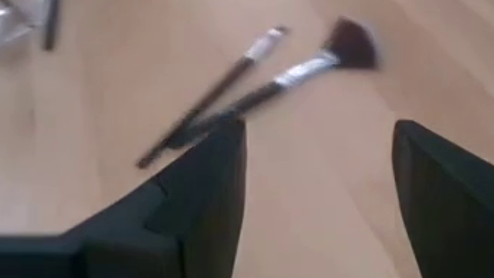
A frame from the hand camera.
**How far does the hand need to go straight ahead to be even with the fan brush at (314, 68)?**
0.203 meters.

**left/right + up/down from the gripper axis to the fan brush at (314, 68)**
0.016 meters to the right; 0.053 meters down.

